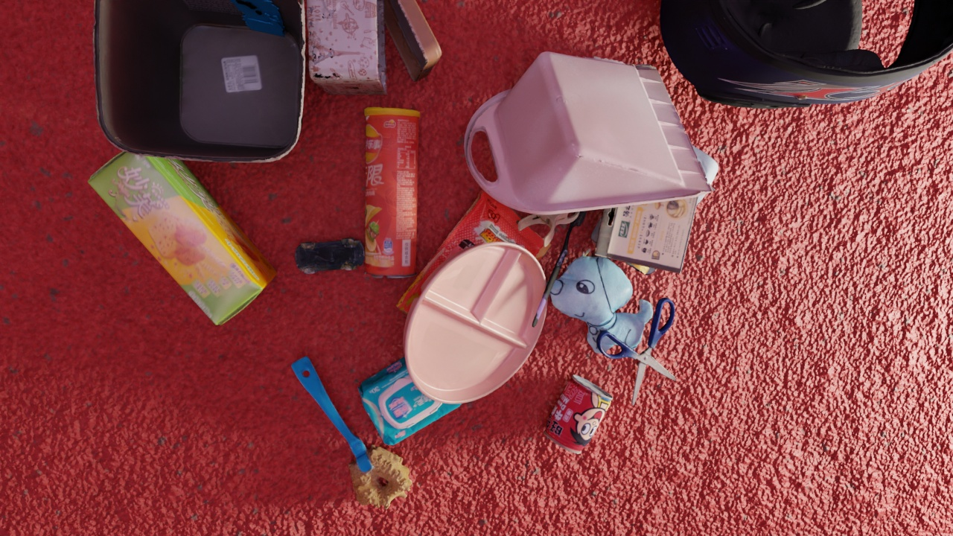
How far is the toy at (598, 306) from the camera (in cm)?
96.3
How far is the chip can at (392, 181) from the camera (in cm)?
88.9
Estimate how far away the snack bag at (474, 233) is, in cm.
92.6
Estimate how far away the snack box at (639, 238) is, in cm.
91.5
